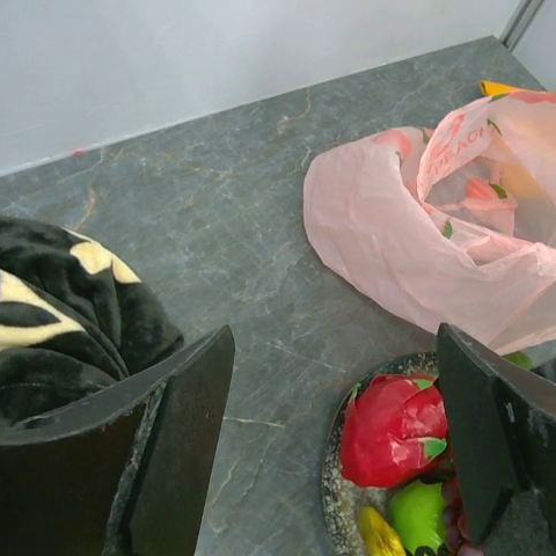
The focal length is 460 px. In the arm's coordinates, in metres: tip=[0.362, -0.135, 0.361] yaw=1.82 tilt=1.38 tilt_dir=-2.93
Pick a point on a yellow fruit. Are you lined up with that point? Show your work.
Yellow fruit: at (370, 518)
Going straight down, the gripper lands at: (275, 463)
Offset right in the picture ≈ 0.080 m
Offset up in the picture ≈ -0.050 m
Picture right, in the arm's axes = (cos(yaw), sin(yaw)) = (cos(1.82), sin(1.82)) = (-0.247, 0.969)
Picture up, in the arm's axes = (-sin(yaw), cos(yaw)) = (-0.969, -0.247)
Move = offset right × picture right + offset up × picture up = 0.080 × (-0.247, 0.969) + (-0.050) × (-0.969, -0.247) = (0.029, 0.090) m
New position = tip + move = (0.362, -0.135) + (0.029, 0.090) = (0.391, -0.045) m
Distance to move = √(0.029² + 0.090²) = 0.095 m
Lined up (within 0.02 m)? 0.095 ≥ 0.02, so no
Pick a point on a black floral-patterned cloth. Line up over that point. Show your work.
Black floral-patterned cloth: at (60, 321)
Going straight down, the gripper lands at: (275, 463)
Offset right in the picture ≈ -0.197 m
Offset up in the picture ≈ 0.101 m
Picture right, in the arm's axes = (cos(yaw), sin(yaw)) = (cos(1.82), sin(1.82)) = (-0.247, 0.969)
Picture up, in the arm's axes = (-sin(yaw), cos(yaw)) = (-0.969, -0.247)
Move = offset right × picture right + offset up × picture up = -0.197 × (-0.247, 0.969) + 0.101 × (-0.969, -0.247) = (-0.049, -0.216) m
New position = tip + move = (0.362, -0.135) + (-0.049, -0.216) = (0.313, -0.351) m
Distance to move = √((-0.049)² + (-0.216)²) = 0.221 m
Lined up already (within 0.02 m)? 0.221 ≥ 0.02, so no
